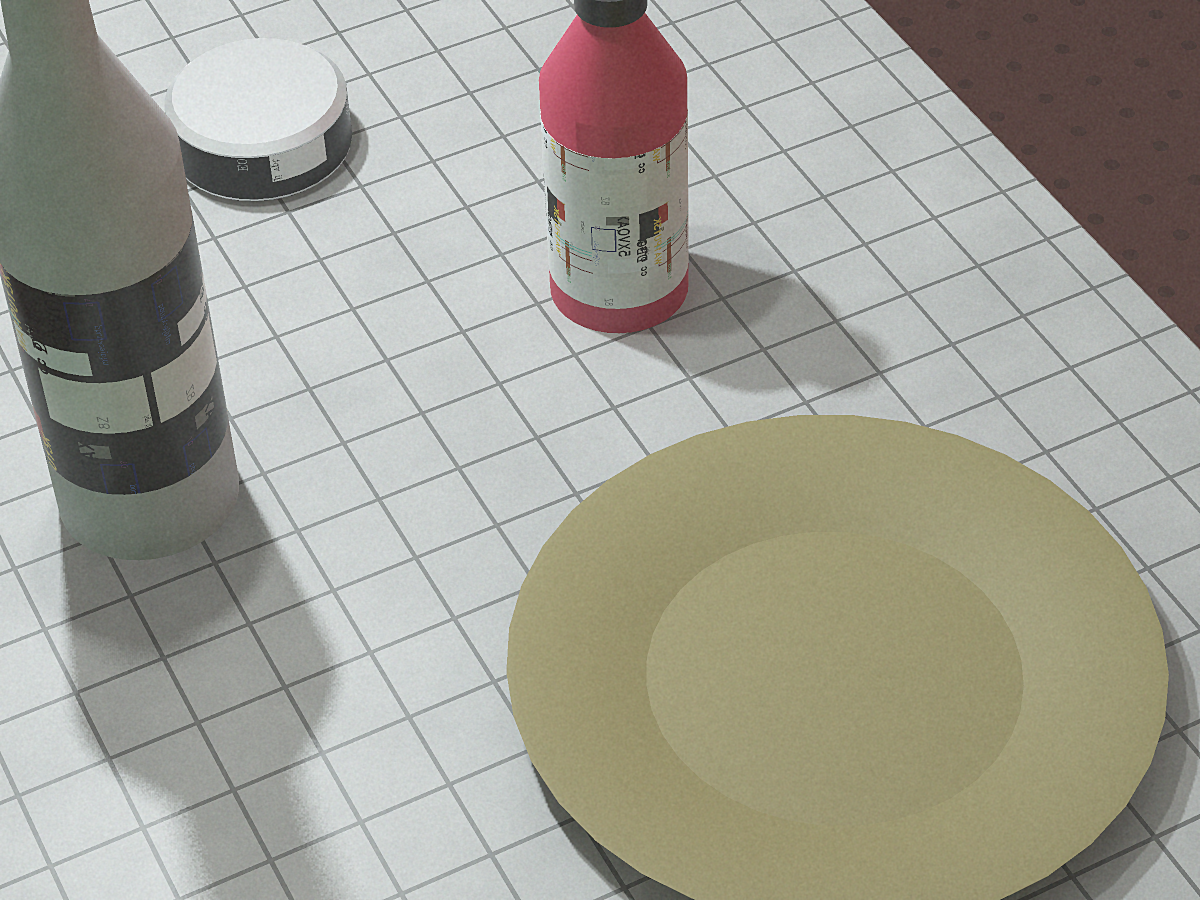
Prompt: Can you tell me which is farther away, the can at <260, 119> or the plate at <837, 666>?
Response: the can

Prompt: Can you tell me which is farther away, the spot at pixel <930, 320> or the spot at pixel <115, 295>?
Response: the spot at pixel <930, 320>

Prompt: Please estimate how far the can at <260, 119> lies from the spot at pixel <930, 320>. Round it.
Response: 32 cm

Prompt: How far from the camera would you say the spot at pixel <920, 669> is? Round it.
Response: 110 cm

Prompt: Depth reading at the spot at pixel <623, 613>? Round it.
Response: 112 cm

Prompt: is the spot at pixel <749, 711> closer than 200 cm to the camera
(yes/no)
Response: yes

